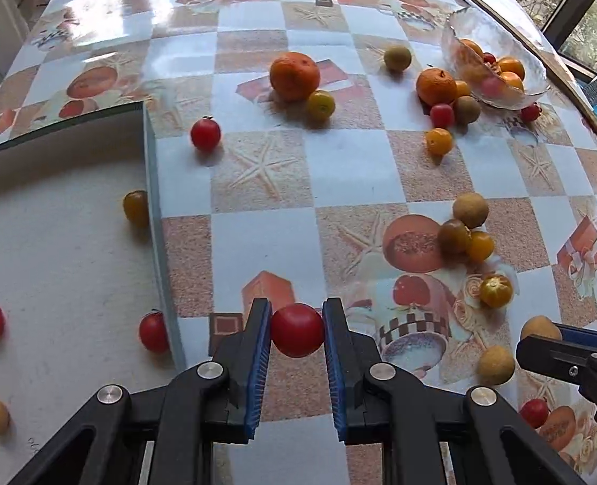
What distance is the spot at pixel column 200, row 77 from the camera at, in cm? approx. 23.8 centimetres
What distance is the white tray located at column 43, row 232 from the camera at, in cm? approx. 17.7 centimetres
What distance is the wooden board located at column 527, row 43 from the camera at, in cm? approx. 31.9 centimetres
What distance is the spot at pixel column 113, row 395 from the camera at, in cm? approx. 6.6 centimetres
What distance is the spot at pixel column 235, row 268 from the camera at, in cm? approx. 19.2 centimetres
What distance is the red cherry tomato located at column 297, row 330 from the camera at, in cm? approx. 11.1 centimetres
